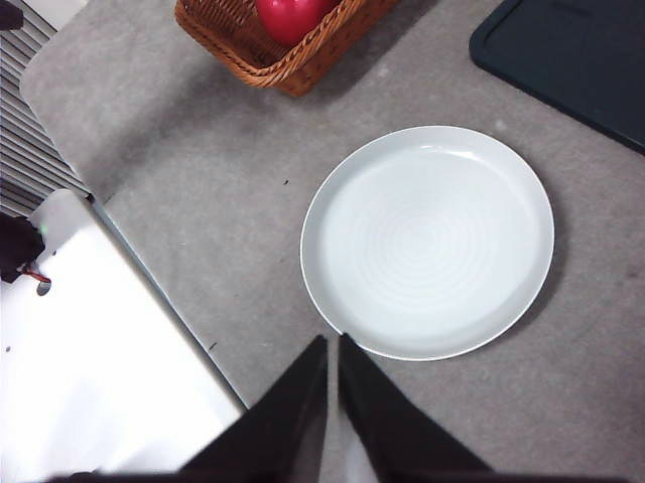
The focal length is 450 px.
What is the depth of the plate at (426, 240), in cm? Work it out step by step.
Actual span ~ 18.3 cm
Edge pixels: (300, 243), (552, 243)
Span in the image = 552 - 300 = 252 px
Depth = focal length * actual span / span in the image = 450 * 18.3 / 252 = 32.7 cm
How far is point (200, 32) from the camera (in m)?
0.44
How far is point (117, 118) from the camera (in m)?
0.54
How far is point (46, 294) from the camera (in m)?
0.47
